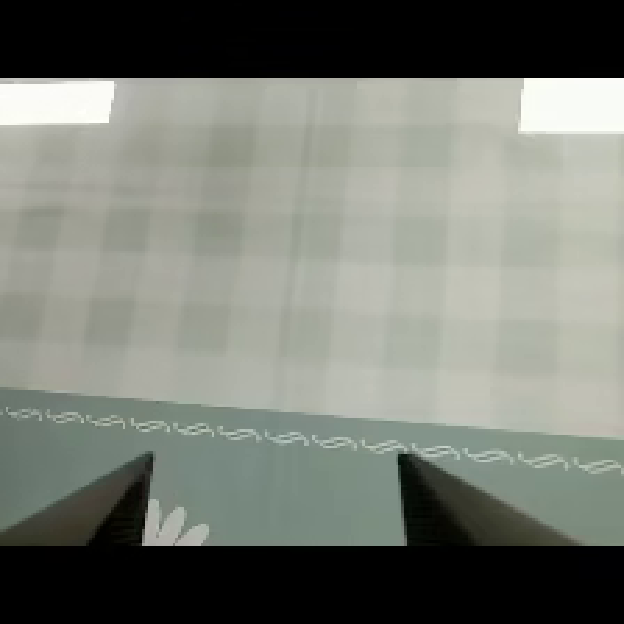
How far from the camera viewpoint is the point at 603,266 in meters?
0.447

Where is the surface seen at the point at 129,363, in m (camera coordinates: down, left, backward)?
(0.013, 0.110, -0.497)

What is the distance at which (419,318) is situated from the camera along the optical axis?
18.34 inches

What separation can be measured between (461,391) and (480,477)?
0.060m

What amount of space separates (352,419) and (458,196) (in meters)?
0.185

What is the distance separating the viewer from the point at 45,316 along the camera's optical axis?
51.7cm

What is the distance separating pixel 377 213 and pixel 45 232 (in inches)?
10.75

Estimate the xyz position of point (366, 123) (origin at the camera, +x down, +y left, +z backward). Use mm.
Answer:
(-177, -76, -506)

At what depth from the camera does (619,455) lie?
1.376ft

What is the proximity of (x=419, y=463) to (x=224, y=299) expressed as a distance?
0.326 meters

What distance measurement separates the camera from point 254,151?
0.517 m

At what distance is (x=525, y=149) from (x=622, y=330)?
0.151 m

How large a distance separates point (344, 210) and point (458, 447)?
19.6 cm

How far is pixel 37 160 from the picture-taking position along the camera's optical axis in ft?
1.806

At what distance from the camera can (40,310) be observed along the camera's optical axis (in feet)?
1.704

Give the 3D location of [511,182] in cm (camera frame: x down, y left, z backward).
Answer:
(-12.2, -17.8, -47.3)

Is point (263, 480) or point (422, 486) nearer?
point (422, 486)

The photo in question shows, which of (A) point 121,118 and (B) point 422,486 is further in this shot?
(A) point 121,118

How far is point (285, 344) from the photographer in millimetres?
479

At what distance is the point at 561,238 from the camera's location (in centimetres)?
45.7

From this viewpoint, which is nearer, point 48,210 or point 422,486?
point 422,486
